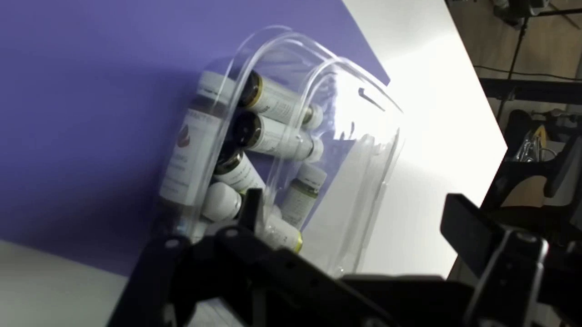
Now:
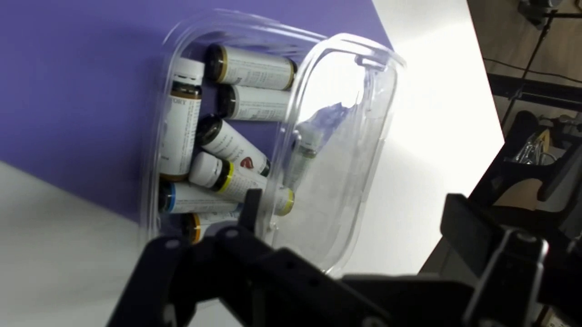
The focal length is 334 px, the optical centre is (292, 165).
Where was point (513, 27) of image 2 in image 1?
[492, 31]
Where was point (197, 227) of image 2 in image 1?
hidden
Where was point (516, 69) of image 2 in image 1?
[500, 72]
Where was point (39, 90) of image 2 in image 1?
[52, 150]
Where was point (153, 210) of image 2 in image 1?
hidden
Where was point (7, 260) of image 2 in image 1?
out of view
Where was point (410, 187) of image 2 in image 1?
[422, 200]
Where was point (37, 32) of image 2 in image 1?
[47, 94]
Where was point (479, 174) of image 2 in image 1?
[486, 178]
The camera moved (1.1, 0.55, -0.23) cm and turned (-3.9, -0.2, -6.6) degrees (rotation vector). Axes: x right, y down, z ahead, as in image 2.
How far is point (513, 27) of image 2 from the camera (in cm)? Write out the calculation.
Match in image 1: (492, 31)
Lens distortion: small
Corrected for the turn = (492, 31) rotated by (3.9, 0.2, 6.6) degrees = (515, 29)
Disparity in x = 515 - 513 = 2 px, too small to triangulate
Depth ≈ 194.0 cm
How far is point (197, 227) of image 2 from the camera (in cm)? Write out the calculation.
Match in image 1: hidden, so can't triangulate
Depth ≈ 24.2 cm
